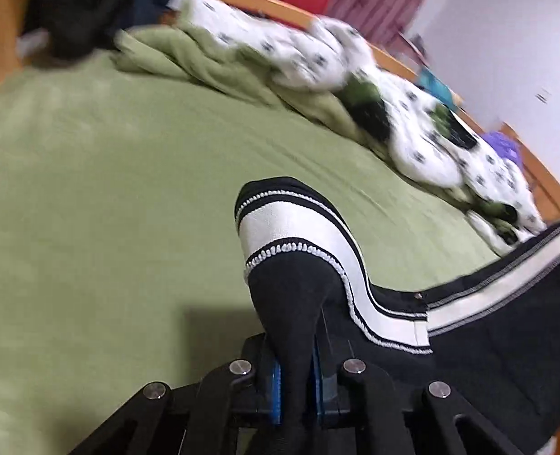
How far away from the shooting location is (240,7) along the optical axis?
686 millimetres

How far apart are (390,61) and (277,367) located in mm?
1093

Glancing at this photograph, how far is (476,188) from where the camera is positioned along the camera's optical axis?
2.370 feet

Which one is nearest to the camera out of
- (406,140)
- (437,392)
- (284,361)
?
(437,392)

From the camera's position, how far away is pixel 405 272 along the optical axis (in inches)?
16.95

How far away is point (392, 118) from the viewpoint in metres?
0.676

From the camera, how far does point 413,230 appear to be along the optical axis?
1.776 feet

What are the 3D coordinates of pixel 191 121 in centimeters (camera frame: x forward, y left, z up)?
(46.8, 16.2, 19.4)

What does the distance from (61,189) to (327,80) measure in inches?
23.68

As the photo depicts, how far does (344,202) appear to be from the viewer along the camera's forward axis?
0.487 m

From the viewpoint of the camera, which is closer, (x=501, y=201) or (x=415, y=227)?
(x=415, y=227)

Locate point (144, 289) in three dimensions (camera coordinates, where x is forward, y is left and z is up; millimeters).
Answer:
(243, 131, -58)

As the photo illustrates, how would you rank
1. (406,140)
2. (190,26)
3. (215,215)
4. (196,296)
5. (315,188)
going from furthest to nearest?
1. (406,140)
2. (190,26)
3. (315,188)
4. (215,215)
5. (196,296)

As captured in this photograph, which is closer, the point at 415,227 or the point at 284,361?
the point at 284,361

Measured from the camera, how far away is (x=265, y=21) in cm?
71.5

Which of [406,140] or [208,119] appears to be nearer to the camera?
[208,119]

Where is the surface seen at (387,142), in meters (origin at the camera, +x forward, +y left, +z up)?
(0.693, -0.289, 0.234)

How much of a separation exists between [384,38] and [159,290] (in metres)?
2.637

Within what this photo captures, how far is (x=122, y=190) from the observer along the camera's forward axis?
30.9 centimetres

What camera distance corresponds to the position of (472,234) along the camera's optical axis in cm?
71.4

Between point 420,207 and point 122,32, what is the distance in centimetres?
90.0

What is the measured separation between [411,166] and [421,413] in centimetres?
73.2

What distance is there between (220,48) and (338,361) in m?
0.676
